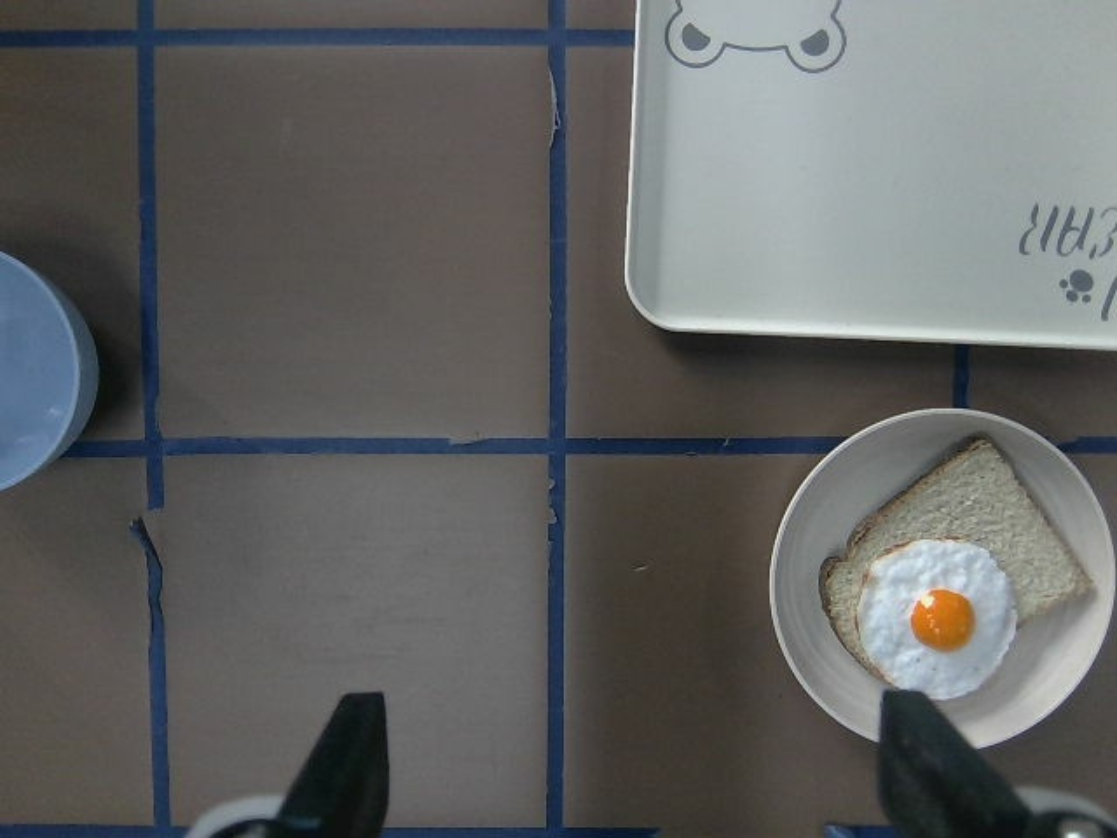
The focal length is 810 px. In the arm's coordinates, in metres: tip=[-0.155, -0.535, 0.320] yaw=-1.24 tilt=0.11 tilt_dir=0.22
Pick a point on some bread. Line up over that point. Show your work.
Bread: pixel (971, 498)
Spot straight below the gripper: (582, 515)
Offset right in the picture ≈ 0.222 m
Offset up in the picture ≈ 0.008 m
Picture right, in the arm's axes = (cos(yaw), sin(yaw)) = (cos(-1.24), sin(-1.24)) = (0.325, -0.946)
Picture up, in the arm's axes = (-sin(yaw), cos(yaw)) = (0.946, 0.325)
Move = offset right × picture right + offset up × picture up = 0.222 × (0.325, -0.946) + 0.008 × (0.946, 0.325) = (0.080, -0.207) m
New position = tip + move = (-0.155, -0.535) + (0.080, -0.207) = (-0.075, -0.742) m
Length of the move = √(0.080² + (-0.207)²) = 0.222 m
Already lined up (within 0.02 m)? 0.222 ≥ 0.02, so no
